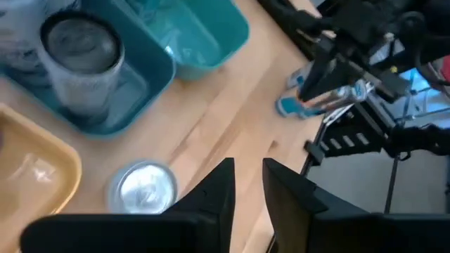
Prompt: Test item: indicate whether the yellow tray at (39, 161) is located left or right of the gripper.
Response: Going by the photo, left.

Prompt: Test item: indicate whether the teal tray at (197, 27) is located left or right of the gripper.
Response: Going by the photo, left.

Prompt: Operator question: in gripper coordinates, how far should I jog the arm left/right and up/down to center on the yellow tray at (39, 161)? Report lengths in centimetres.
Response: It's 23 centimetres left and 7 centimetres down in the gripper's frame.

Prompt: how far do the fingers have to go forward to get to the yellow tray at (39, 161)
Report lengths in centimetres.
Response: 14 centimetres or so.

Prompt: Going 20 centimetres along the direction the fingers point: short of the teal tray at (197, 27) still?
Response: yes

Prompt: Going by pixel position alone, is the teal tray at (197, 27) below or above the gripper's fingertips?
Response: In the picture, the teal tray at (197, 27) is above the gripper's fingertips.

